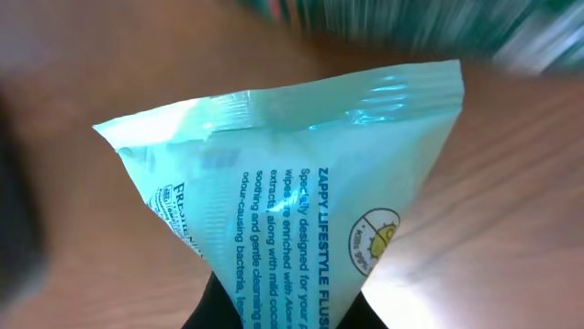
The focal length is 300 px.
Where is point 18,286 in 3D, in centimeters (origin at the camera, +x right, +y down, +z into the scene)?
(-23.7, 10.6, 25.4)

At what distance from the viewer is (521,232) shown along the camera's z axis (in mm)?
158

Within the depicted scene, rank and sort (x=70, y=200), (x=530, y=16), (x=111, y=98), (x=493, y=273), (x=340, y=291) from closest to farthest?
(x=340, y=291), (x=530, y=16), (x=493, y=273), (x=111, y=98), (x=70, y=200)

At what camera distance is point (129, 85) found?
21.2 cm

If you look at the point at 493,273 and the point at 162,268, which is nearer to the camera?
the point at 493,273

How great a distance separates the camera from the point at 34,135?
244 millimetres

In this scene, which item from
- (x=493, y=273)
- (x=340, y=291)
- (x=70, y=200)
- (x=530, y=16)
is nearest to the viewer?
(x=340, y=291)

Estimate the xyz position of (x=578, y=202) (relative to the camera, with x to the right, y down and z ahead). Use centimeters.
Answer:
(14.4, 1.9, 15.0)

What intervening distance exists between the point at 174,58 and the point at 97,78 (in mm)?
70

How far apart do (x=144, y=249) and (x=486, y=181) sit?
235 millimetres

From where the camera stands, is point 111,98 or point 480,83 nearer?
point 480,83

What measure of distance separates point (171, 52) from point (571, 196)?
0.245 meters

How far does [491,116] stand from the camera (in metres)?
0.155

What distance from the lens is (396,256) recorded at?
17.7 centimetres

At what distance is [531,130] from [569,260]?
0.070 meters

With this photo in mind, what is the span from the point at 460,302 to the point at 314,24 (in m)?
0.181

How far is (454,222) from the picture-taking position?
0.166m

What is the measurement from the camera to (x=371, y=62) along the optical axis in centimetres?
16.7

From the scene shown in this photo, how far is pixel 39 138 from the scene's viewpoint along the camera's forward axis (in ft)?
0.797

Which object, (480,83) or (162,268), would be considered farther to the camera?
(162,268)

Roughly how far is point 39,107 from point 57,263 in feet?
0.439

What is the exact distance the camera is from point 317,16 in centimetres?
17.0

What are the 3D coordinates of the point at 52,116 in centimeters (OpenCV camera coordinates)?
(-19.4, -3.9, 23.6)
